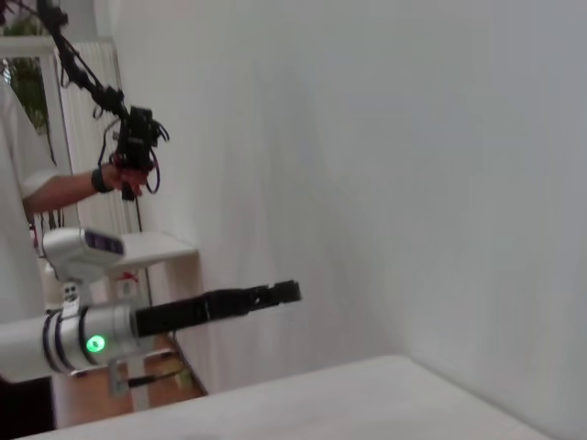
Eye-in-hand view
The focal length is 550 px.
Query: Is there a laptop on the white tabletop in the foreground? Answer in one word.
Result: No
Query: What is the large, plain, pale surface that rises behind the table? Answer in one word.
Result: Wall
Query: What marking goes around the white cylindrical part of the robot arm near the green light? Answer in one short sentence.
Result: Dark bands go around it.
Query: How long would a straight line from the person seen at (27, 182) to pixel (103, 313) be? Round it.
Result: 0.75m.
